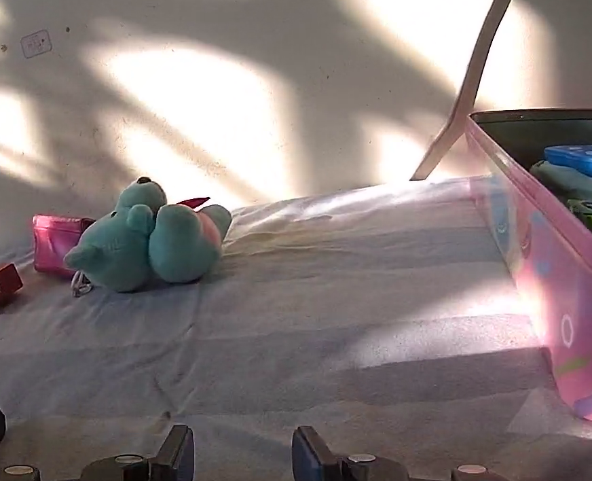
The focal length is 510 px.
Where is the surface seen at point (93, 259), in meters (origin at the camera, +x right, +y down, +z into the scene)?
(-0.132, 0.010, 0.312)

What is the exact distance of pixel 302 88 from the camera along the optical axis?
1.482 feet

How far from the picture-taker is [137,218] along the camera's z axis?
0.316m

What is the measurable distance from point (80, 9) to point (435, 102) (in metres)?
0.346

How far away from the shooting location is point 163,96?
45.7 cm

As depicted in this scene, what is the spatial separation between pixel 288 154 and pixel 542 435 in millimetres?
364

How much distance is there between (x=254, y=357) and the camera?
24.3cm

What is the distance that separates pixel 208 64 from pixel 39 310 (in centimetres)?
26.3

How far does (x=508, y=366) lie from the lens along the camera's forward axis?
0.667 ft

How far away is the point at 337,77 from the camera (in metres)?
0.446

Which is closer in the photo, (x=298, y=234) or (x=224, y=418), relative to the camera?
(x=224, y=418)

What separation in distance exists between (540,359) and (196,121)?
1.218 feet

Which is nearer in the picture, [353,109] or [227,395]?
[227,395]

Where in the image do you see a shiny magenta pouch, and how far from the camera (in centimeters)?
(55, 240), 39.2 centimeters

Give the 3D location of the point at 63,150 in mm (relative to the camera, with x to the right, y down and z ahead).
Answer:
(-238, -100, 481)

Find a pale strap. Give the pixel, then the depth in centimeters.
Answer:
[476, 68], 43.3 centimeters

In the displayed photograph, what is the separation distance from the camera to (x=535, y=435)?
16.4 cm

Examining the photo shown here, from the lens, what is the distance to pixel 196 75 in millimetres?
449

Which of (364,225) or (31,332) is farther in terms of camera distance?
(364,225)

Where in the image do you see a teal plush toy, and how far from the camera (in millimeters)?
(157, 242), 310 millimeters
